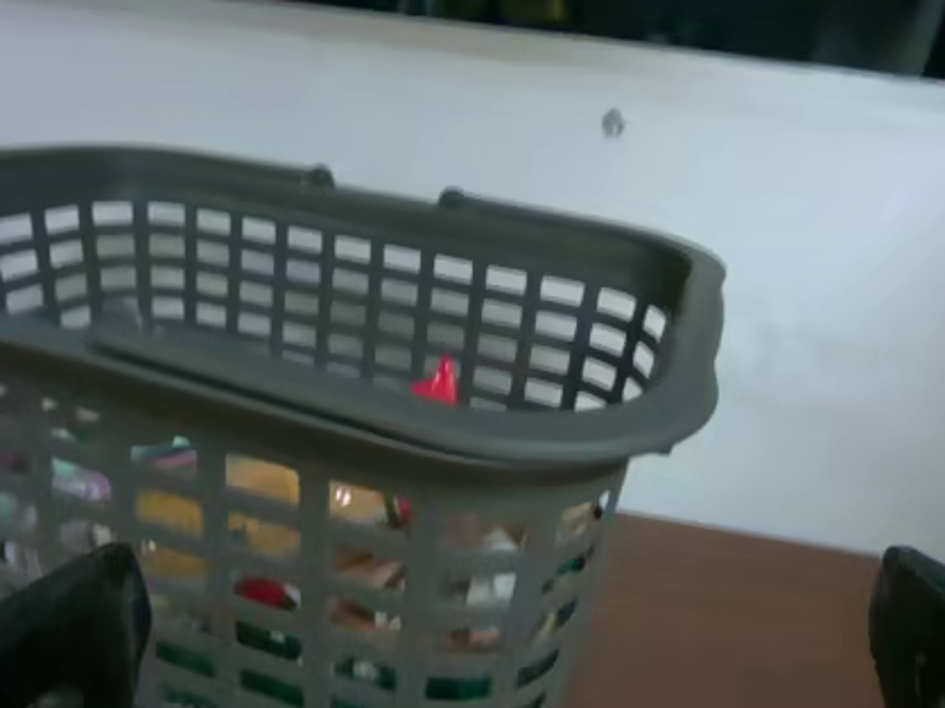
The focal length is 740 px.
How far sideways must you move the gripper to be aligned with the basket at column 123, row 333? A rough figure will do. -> left: 11 cm
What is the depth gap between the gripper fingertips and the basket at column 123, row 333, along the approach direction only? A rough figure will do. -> ~11 cm
